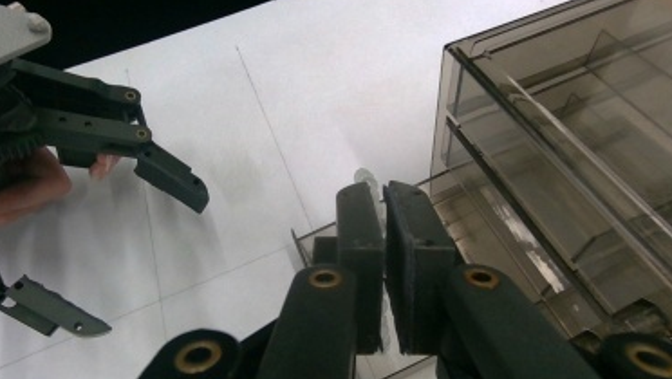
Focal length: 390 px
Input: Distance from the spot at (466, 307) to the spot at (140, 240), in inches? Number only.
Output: 8.9
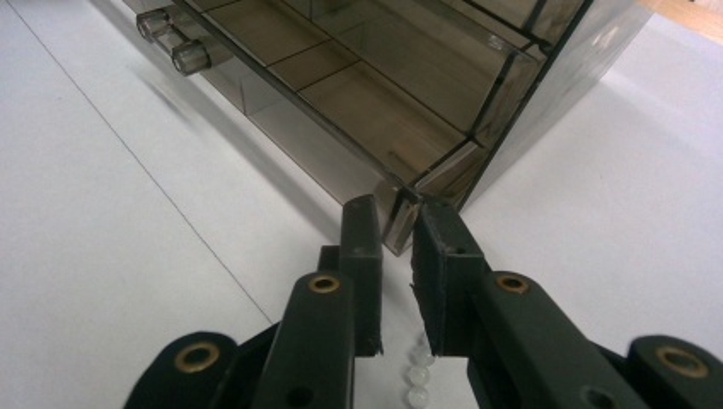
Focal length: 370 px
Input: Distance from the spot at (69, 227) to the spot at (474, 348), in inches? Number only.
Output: 5.1
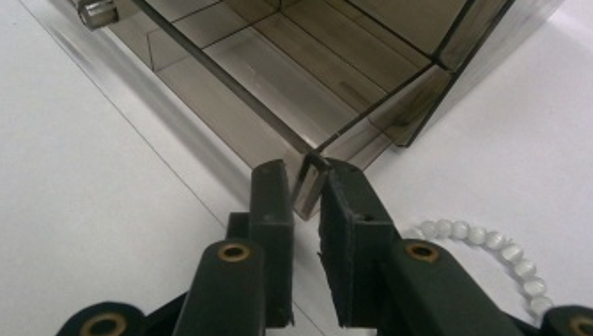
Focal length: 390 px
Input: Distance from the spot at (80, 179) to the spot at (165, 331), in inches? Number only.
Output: 3.1
